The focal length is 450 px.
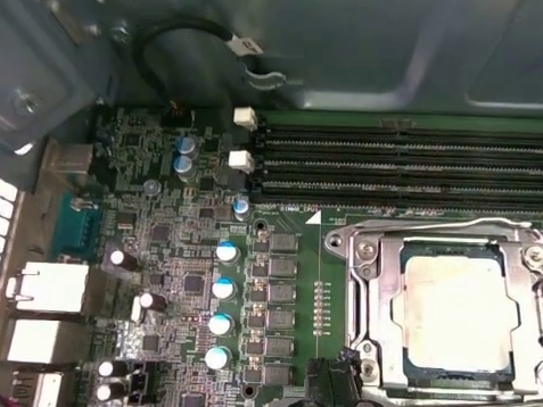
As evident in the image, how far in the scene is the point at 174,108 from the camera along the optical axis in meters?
0.204

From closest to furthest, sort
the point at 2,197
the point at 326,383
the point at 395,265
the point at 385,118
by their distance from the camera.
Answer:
the point at 326,383 → the point at 2,197 → the point at 395,265 → the point at 385,118

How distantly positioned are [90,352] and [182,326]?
0.125 feet

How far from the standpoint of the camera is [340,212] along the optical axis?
7.80 inches

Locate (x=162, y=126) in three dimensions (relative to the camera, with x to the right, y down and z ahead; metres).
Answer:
(-0.052, -0.036, 0.218)

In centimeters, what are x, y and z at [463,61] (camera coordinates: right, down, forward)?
(7.7, -5.7, 17.5)

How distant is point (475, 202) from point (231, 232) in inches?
4.22

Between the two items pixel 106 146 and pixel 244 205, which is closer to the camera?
pixel 244 205

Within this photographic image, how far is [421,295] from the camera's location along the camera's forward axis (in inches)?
6.95

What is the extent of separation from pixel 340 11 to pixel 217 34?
4.6 centimetres

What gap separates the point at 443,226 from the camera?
188 mm

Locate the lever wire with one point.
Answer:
[441, 225]

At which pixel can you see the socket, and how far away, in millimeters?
[537, 313], 172 millimeters

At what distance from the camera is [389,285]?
180 mm

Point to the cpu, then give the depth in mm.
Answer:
[452, 301], 174 mm

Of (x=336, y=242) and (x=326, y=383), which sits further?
(x=336, y=242)

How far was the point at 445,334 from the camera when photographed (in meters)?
0.171

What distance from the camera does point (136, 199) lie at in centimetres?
20.6

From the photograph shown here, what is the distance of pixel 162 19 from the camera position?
0.542 feet

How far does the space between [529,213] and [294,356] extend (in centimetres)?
12.0
